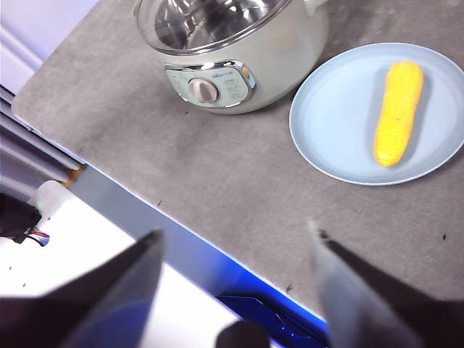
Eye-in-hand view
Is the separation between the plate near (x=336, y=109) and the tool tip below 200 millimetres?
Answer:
No
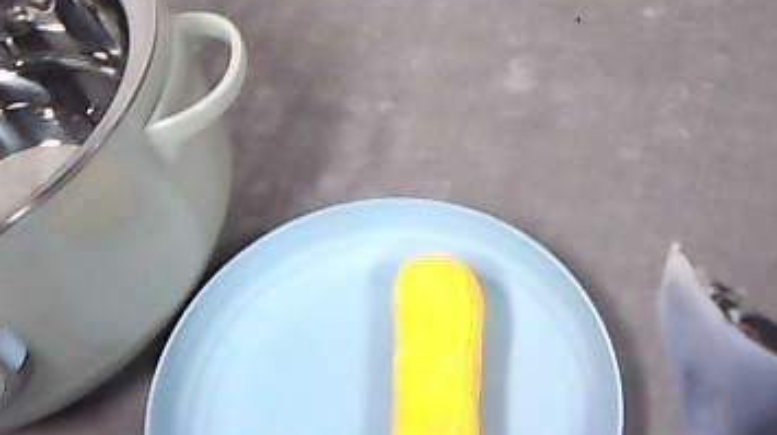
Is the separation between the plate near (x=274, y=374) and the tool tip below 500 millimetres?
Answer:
Yes
